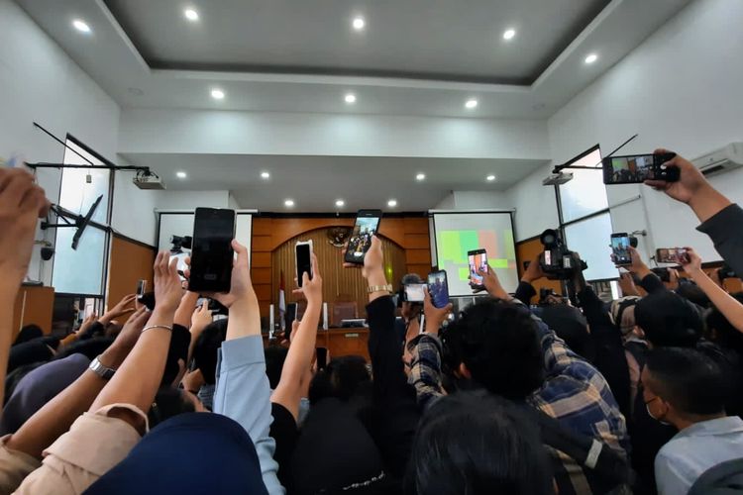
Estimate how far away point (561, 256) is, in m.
2.023
